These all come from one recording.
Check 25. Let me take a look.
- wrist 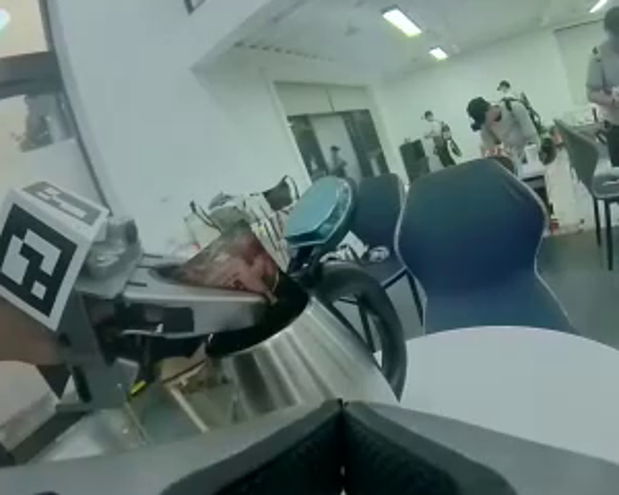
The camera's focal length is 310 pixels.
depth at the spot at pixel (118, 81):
7.9 feet
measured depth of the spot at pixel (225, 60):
11.2 feet
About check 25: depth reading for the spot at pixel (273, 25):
10.6 feet
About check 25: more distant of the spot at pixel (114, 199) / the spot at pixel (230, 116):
The spot at pixel (230, 116)
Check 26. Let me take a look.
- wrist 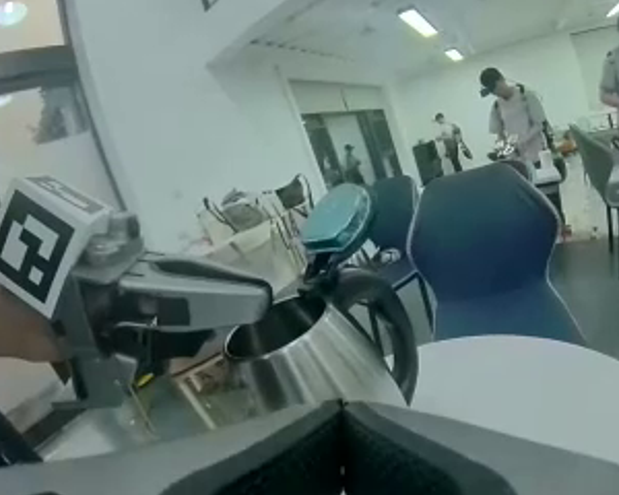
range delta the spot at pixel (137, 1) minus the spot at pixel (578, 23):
-4.7 feet
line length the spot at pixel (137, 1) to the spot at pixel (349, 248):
12.0 feet
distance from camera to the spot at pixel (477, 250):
3.0 feet
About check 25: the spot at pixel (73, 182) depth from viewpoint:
7.9 feet
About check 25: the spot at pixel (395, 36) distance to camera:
14.8 feet
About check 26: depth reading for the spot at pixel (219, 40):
9.4 feet
